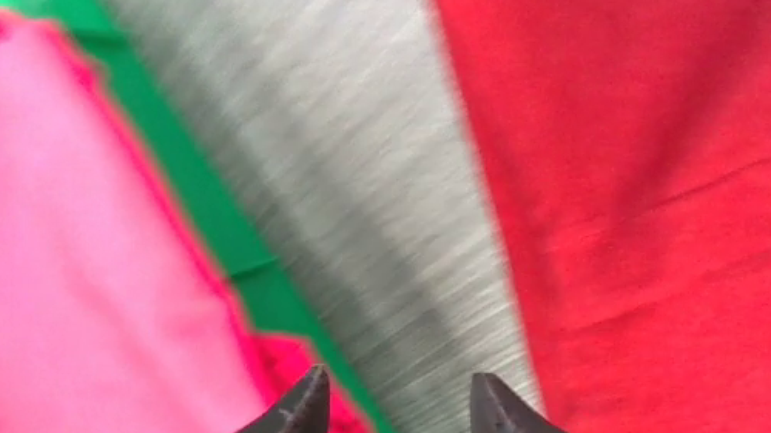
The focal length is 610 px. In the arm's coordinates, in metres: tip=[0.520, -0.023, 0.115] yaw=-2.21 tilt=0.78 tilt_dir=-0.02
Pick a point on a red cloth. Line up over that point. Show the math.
Red cloth: at (685, 97)
Spot straight below the gripper: (530, 297)
Gap right in the image: about 0.048 m
Gap up in the image: about 0.070 m
Image right, in the arm's axes = (cos(yaw), sin(yaw)) = (cos(-2.21), sin(-2.21)) = (-0.597, -0.803)
Image up, in the arm's axes = (-sin(yaw), cos(yaw)) = (0.803, -0.597)
Move = gap right * image right + gap up * image up = 0.048 * (-0.597, -0.803) + 0.070 * (0.803, -0.597) = (0.028, -0.080) m
New position = tip + move = (0.520, -0.023) + (0.028, -0.080) = (0.548, -0.103) m
Length of the move = sqrt(0.028^2 + (-0.080)^2) = 0.085 m
Lined up before moving (within 0.02 m)? 0.085 >= 0.02, so no
